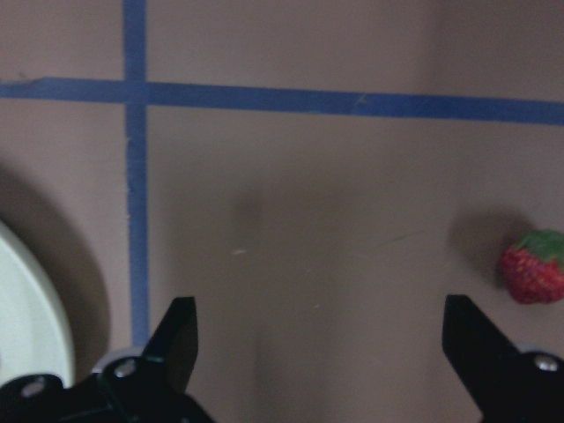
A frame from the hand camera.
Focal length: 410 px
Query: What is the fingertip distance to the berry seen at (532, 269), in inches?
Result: 3.8 inches
